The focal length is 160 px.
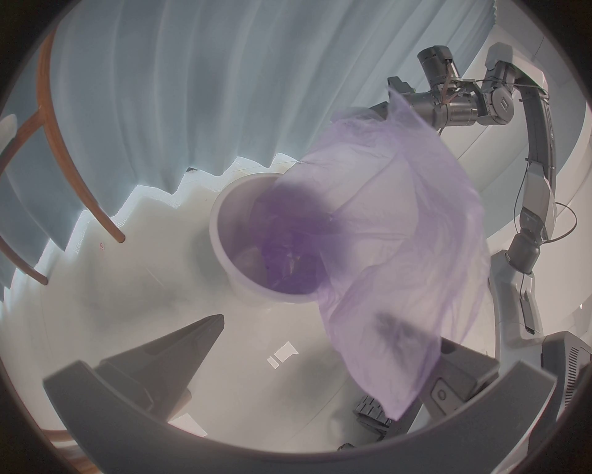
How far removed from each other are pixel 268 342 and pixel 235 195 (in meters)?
0.330

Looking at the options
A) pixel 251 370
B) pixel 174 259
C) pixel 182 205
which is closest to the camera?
pixel 251 370

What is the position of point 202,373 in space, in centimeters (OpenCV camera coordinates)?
(-20.0, 29.2, 24.6)

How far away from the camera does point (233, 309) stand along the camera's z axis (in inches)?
13.74

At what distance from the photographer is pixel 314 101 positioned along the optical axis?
0.508 meters

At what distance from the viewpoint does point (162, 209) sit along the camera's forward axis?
1.310ft

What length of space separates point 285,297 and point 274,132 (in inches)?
21.44

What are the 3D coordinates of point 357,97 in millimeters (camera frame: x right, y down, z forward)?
(283, -639, 559)

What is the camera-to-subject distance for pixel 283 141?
662 millimetres

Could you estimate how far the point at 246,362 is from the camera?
293 millimetres

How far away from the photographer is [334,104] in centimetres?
58.1

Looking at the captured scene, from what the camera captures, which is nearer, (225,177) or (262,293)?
(262,293)

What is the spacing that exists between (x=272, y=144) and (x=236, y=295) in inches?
20.40

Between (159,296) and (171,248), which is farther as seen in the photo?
(171,248)

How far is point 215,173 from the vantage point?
1.599 feet

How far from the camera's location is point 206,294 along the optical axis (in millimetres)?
343

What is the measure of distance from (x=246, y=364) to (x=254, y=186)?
1.231 ft

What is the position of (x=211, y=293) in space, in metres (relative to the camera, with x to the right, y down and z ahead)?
(-0.204, 0.137, 0.351)

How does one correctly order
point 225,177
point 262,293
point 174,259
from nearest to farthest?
point 262,293, point 174,259, point 225,177

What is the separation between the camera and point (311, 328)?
1.268ft

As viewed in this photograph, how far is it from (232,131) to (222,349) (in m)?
0.605

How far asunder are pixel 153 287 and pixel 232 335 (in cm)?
22.7

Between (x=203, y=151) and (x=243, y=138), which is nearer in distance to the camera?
(x=203, y=151)
